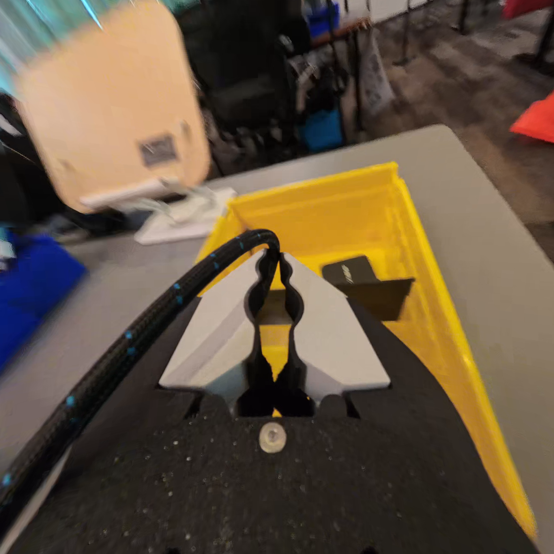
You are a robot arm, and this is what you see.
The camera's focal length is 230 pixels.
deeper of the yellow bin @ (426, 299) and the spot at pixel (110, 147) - the spot at pixel (110, 147)
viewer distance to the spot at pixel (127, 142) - 0.382 metres
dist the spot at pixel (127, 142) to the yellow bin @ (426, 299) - 0.477 metres
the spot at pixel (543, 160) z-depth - 1.174 metres
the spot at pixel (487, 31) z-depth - 2.543 metres
